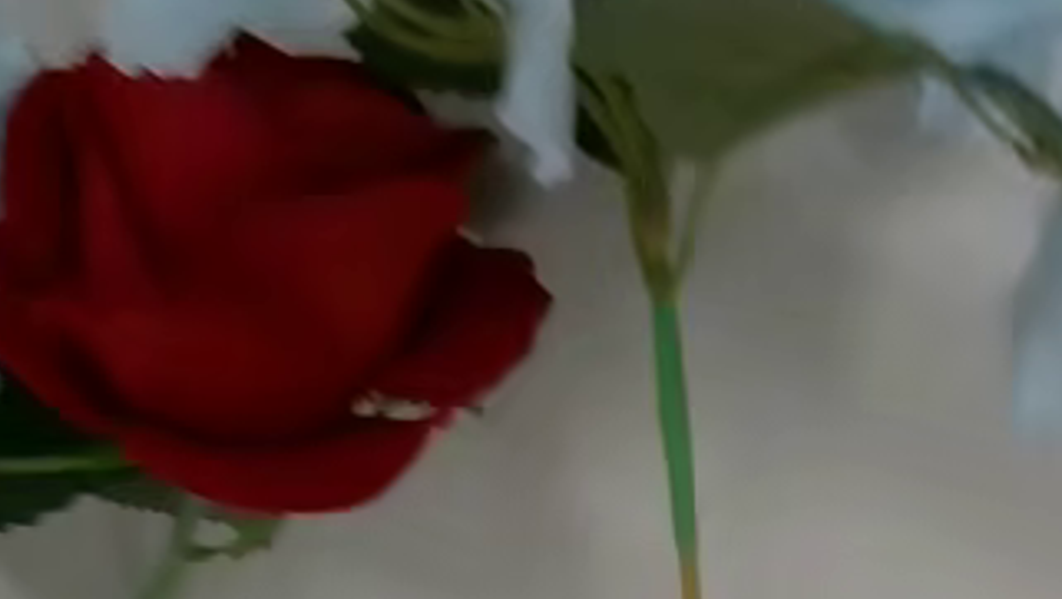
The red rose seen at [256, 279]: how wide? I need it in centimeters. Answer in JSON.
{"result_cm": 8.7}

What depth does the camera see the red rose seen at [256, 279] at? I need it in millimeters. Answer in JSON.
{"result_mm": 188}

